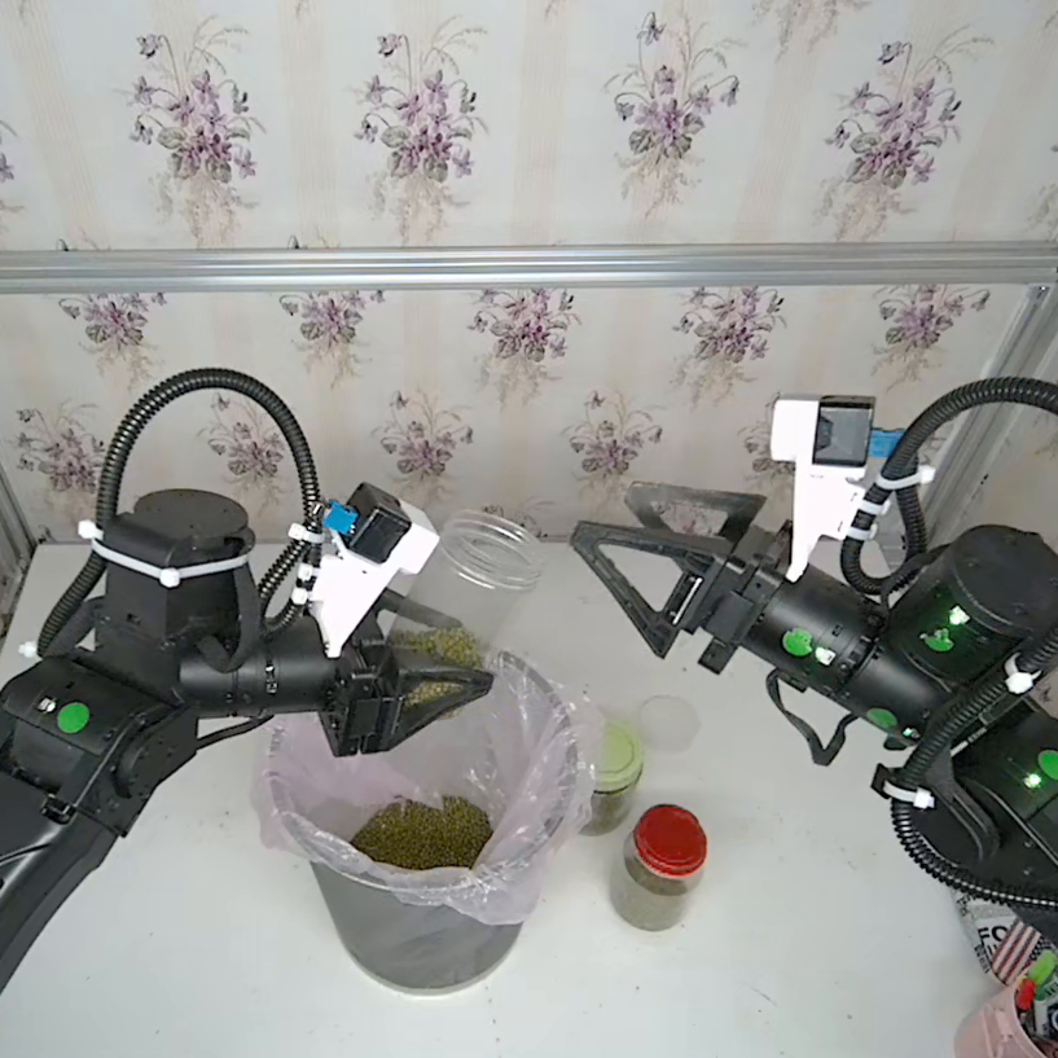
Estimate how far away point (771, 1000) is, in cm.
86.4
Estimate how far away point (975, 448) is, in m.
1.147
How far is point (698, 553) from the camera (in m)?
0.461
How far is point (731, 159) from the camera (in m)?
0.926
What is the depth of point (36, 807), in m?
0.426
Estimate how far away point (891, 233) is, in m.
0.975
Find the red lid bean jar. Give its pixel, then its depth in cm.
(666, 848), 82.3 cm
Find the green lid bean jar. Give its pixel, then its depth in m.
(622, 765), 0.895 m
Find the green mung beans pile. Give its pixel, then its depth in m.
(440, 830), 0.925 m
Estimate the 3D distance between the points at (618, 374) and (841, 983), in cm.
68.7
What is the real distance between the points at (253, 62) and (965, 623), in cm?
78.0
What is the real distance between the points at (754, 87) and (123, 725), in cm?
82.4
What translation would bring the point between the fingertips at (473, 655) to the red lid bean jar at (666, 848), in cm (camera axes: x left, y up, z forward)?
-17.3, -17.3, 22.2
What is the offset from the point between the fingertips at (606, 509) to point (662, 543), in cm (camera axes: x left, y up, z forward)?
-1.7, -2.5, -6.5
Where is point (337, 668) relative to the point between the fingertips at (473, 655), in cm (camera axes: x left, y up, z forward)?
7.8, -0.6, -6.7
